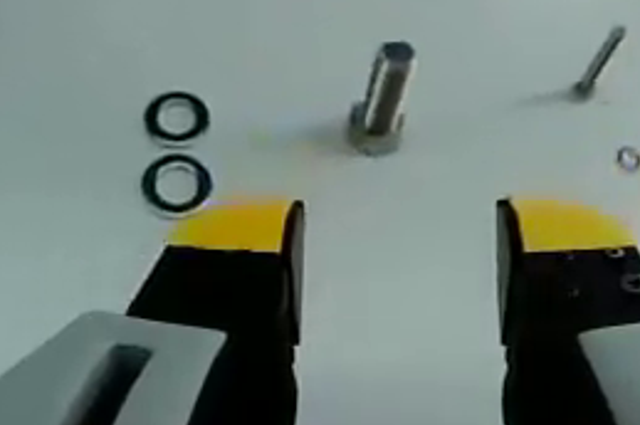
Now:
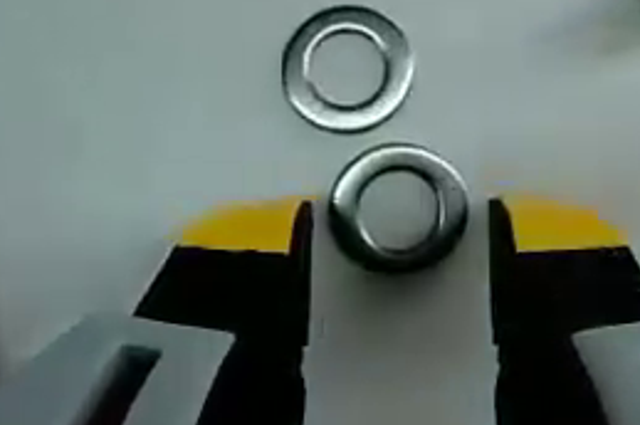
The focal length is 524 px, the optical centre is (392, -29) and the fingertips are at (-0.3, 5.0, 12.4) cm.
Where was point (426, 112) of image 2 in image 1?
[208, 150]
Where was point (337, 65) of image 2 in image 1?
[173, 119]
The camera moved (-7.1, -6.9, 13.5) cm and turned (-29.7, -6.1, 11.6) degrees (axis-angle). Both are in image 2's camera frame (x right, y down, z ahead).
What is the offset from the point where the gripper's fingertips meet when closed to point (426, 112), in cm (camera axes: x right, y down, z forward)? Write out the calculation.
Same point in image 1: (208, 150)
Lens distortion: too large to triangulate
Estimated depth ≈ 14.2 cm
Right of the camera = (x − centre x) × depth / focal length = (426 − 392) × 14.2 / 524 = 0.9 cm
Down from the camera = (y − centre y) × depth / focal length = (112 − (-29)) × 14.2 / 524 = 3.8 cm
From the fingertips = (right, down, depth) − fingertips = (0.9, 3.8, 14.2) − (-0.3, 5.0, 12.4) = (1.2, -1.2, 1.8) cm
Between the fingers? no
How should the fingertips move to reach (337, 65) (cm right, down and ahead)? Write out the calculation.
Same point in image 1: (173, 119)
Lens distortion: too large to triangulate
Estimated depth ≈ 14.7 cm
Right of the camera = (x − centre x) × depth / focal length = (337 − 392) × 14.7 / 524 = -1.5 cm
Down from the camera = (y − centre y) × depth / focal length = (65 − (-29)) × 14.7 / 524 = 2.6 cm
From the fingertips = (right, down, depth) − fingertips = (-1.5, 2.6, 14.7) − (-0.3, 5.0, 12.4) = (-1.2, -2.4, 2.3) cm
Between the fingers? no
